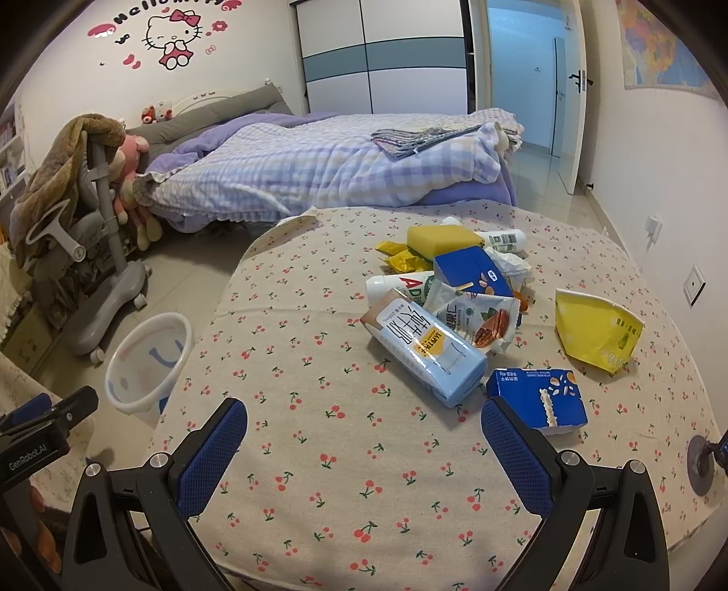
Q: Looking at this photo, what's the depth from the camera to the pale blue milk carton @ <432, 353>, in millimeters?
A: The depth is 228 mm.
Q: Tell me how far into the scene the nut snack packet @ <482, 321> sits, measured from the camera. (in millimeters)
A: 247 mm, roughly.
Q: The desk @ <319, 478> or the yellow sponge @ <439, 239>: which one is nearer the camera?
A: the desk
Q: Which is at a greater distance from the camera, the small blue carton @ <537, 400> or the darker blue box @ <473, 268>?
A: the darker blue box
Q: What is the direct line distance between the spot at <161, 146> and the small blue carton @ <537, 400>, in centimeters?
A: Just about 201.5 cm.
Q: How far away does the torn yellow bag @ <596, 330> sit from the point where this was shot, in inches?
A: The torn yellow bag @ <596, 330> sits about 8.7 in away.
